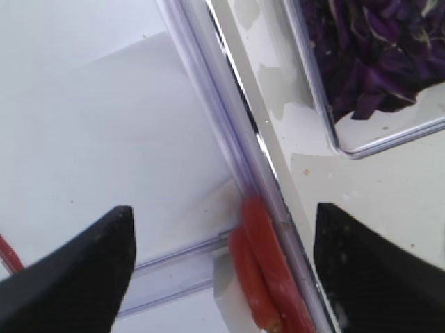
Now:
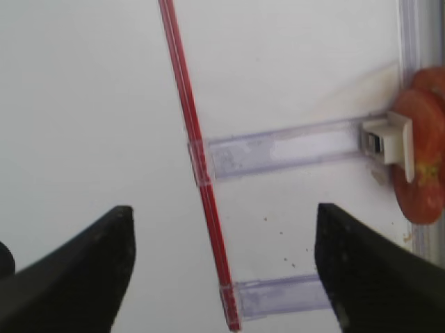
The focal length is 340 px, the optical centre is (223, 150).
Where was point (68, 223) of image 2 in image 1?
out of view
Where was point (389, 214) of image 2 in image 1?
hidden
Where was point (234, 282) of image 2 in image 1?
out of view
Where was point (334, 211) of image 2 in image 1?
on the gripper
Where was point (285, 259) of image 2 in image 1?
out of view
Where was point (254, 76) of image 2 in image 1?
[73, 221]
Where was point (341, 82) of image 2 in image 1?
[174, 210]
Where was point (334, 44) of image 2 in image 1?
[151, 174]
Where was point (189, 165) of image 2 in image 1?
hidden
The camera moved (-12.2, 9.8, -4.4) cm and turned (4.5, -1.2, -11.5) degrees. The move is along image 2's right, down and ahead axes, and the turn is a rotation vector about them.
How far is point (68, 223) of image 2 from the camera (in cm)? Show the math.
Same point in image 1: out of view, so can't triangulate
Depth ≈ 30.7 cm
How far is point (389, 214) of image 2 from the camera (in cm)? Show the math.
Same point in image 1: hidden, so can't triangulate
Depth ≈ 28.2 cm
